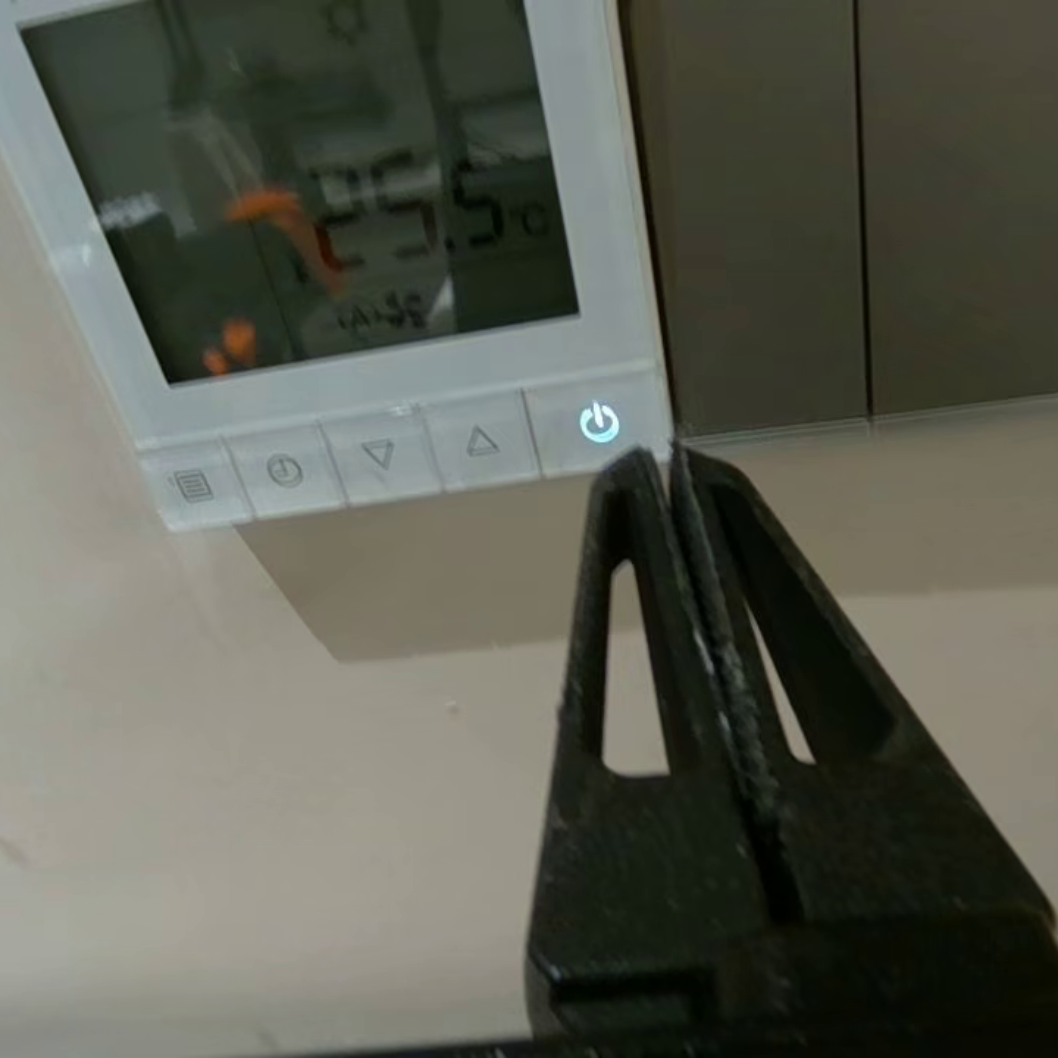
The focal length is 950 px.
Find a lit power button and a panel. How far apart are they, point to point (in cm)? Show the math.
Lit power button: at (598, 422), depth ≈ 13.6 cm
Panel: at (612, 265), depth ≈ 12.5 cm
Gap across the image ≈ 2.0 cm
Depth gap = 13.6 − 12.5 = 1.1 cm
Distance = √(gap across the image² + depth gap²) = √(2.0² + 1.1²) = 2.3 cm
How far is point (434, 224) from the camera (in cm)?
12.4
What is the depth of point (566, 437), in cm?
13.8
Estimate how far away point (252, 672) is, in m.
0.18
